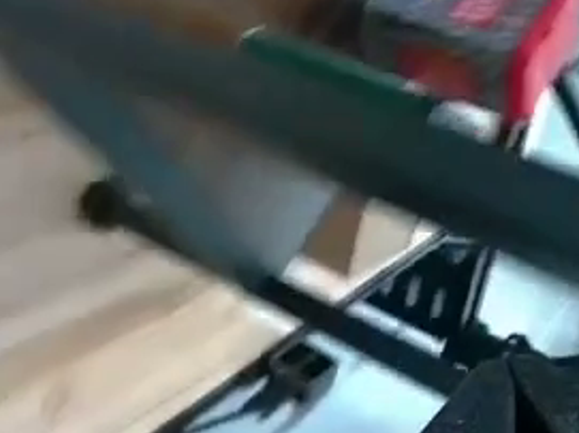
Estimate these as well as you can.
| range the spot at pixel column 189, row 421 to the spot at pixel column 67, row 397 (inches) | 5.2 |
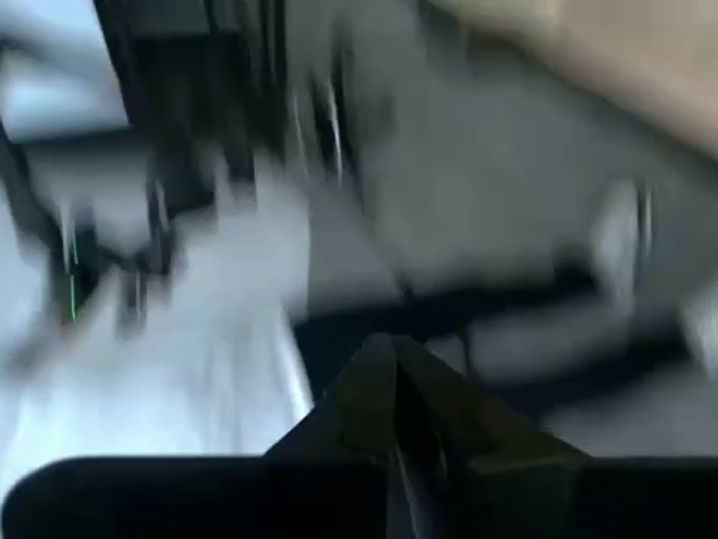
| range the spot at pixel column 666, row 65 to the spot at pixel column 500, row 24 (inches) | 5.2 |
